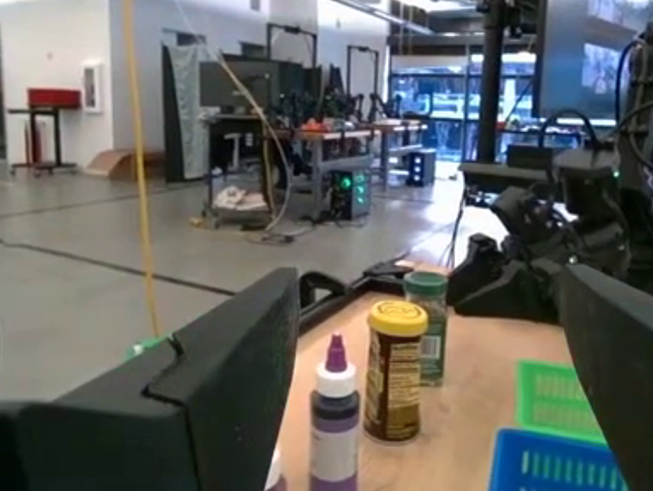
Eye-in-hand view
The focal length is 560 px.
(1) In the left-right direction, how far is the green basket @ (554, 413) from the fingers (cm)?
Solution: Right by 14.0 cm.
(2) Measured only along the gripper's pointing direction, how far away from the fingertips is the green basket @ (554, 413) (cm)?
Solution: 27.8 cm.
